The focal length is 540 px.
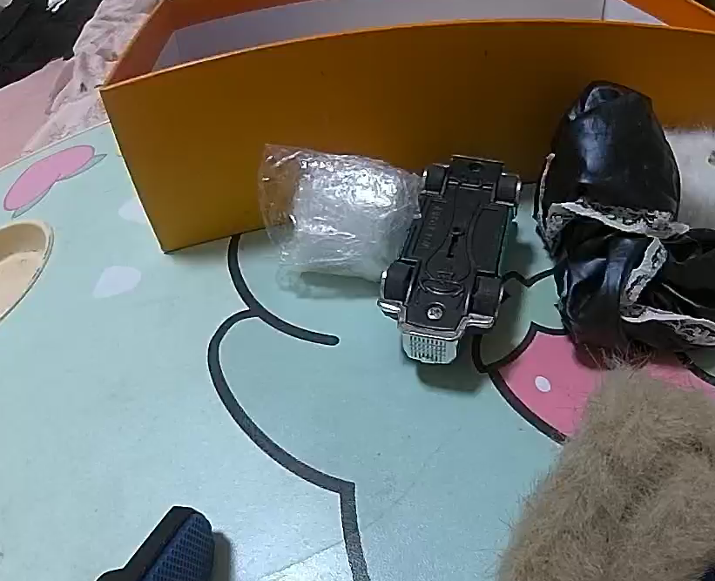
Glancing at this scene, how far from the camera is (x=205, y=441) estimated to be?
0.138 m

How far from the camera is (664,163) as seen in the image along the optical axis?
134 millimetres

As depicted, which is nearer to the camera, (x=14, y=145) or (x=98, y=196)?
(x=98, y=196)

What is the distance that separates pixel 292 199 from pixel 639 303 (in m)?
0.099

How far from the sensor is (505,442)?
12.7 cm

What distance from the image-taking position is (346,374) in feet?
0.482

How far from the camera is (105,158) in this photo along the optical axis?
10.15 inches

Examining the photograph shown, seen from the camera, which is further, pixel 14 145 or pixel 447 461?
pixel 14 145

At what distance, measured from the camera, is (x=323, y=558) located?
4.44 inches

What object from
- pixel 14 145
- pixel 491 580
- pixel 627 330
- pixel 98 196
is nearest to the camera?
pixel 491 580

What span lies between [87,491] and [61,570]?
0.024m

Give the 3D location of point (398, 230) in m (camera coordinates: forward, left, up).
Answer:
(0.144, -0.011, 0.016)

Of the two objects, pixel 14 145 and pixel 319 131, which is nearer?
pixel 319 131

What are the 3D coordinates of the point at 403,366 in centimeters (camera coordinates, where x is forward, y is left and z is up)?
(14.6, -1.3, -2.1)

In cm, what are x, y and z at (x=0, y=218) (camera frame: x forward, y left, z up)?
(23.8, 18.9, 4.4)

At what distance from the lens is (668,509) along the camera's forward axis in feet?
0.271

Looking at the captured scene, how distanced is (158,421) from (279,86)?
0.336ft

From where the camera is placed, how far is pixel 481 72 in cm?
15.8

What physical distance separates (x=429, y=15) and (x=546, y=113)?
0.122 meters

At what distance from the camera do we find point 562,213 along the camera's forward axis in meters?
0.139

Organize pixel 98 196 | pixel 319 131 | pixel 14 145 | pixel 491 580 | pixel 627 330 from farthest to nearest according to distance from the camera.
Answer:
pixel 14 145, pixel 98 196, pixel 319 131, pixel 627 330, pixel 491 580

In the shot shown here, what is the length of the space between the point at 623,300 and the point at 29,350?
193 millimetres

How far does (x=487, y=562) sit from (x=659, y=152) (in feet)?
0.396
